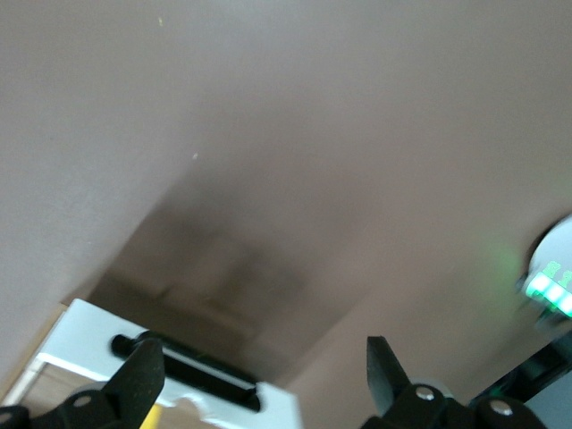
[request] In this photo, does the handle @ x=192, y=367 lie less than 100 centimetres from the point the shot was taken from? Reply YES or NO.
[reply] YES
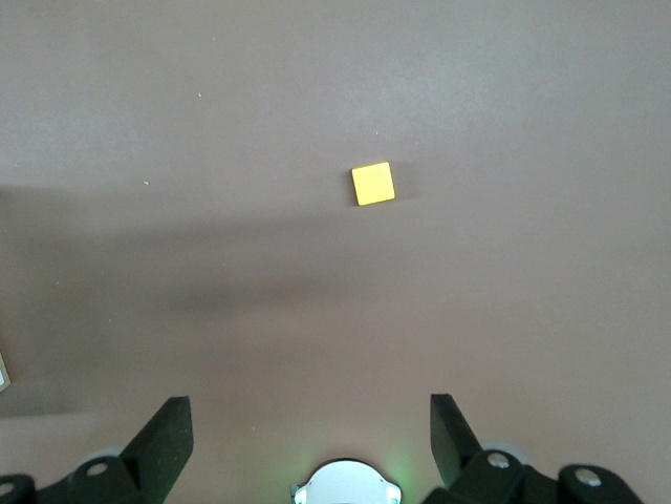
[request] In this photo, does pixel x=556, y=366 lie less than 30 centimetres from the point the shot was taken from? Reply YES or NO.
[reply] NO
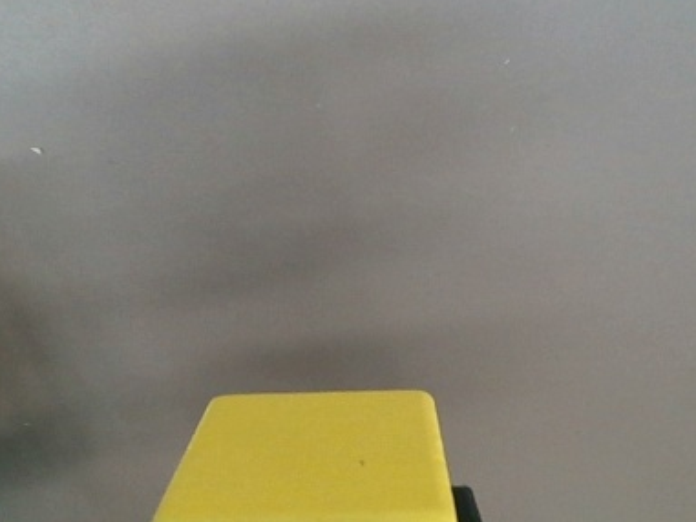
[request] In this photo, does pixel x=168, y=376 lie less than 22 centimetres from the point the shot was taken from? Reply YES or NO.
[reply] NO
